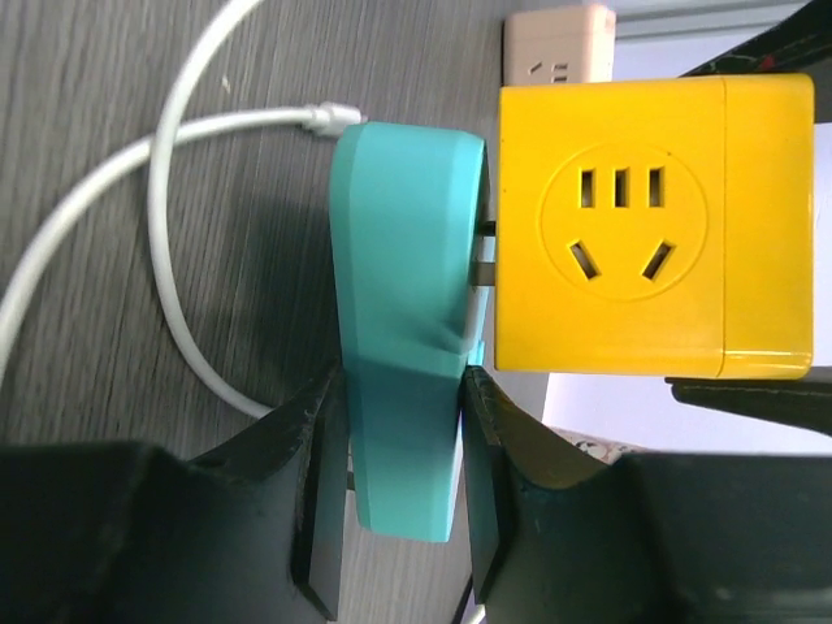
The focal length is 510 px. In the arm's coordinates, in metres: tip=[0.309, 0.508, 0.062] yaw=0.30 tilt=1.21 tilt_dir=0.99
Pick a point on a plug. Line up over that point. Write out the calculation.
Plug: pixel (553, 46)
Going straight down, the gripper lands at: (289, 351)
Error right in the picture ≈ 0.185 m
Error up in the picture ≈ 0.131 m
Picture right, in the arm's axes = (cos(yaw), sin(yaw)) = (cos(0.30), sin(0.30)) = (0.955, 0.296)
Picture up, in the arm's axes = (-sin(yaw), cos(yaw)) = (-0.296, 0.955)
Move = error right * picture right + error up * picture up = 0.185 * (0.955, 0.296) + 0.131 * (-0.296, 0.955) = (0.138, 0.180) m
Target = tip + move = (0.309, 0.508) + (0.138, 0.180) = (0.447, 0.688) m
Distance to move = sqrt(0.138^2 + 0.180^2) = 0.227 m
Lined up before the move (within 0.02 m)? 0.227 >= 0.02, so no
